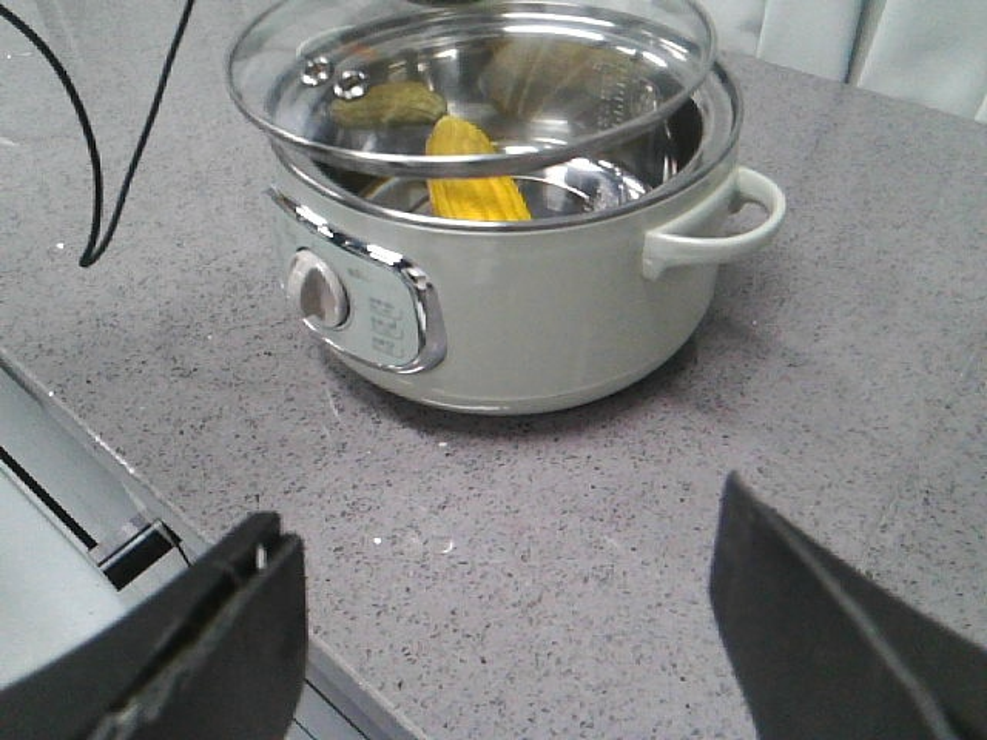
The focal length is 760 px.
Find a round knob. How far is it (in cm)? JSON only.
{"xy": [313, 285], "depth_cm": 35.4}
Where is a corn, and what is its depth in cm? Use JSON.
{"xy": [474, 199], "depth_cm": 38.7}
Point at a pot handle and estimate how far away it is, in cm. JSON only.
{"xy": [666, 250], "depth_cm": 32.1}
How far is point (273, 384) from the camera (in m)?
0.430
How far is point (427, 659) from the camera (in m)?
0.317
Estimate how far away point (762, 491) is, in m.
0.372
